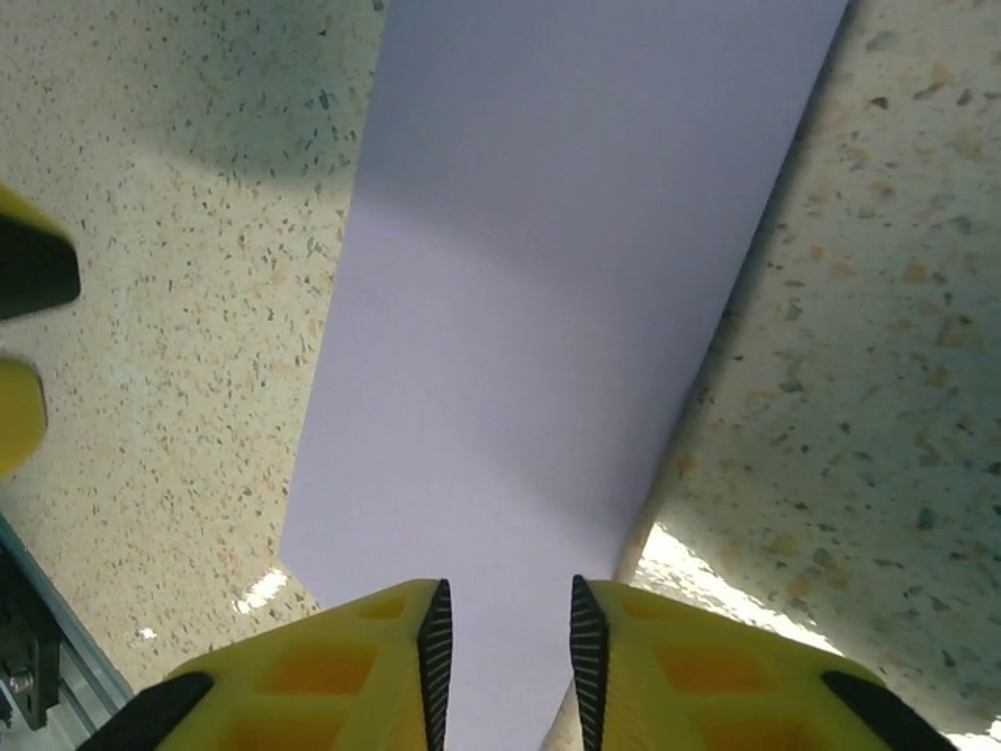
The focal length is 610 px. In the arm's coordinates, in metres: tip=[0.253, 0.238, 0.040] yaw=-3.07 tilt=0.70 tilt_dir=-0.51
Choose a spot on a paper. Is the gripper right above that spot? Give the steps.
Paper: pixel (571, 157)
Spot straight below the gripper: (609, 544)
Error right in the picture ≈ -0.008 m
Error up in the picture ≈ 0.075 m
Picture right, in the arm's axes = (cos(yaw), sin(yaw)) = (cos(-3.07), sin(-3.07)) = (-0.997, -0.072)
Picture up, in the arm's axes = (-sin(yaw), cos(yaw)) = (0.072, -0.997)
Move = error right · picture right + error up · picture up = -0.008 · (-0.997, -0.072) + 0.075 · (0.072, -0.997) = (0.013, -0.074) m
Goal = tip + move = (0.253, 0.238) + (0.013, -0.074) = (0.266, 0.164) m
Distance to move = √(0.013² + (-0.074)²) = 0.075 m
Lined up (within 0.02 m)? 0.075 ≥ 0.02, so no
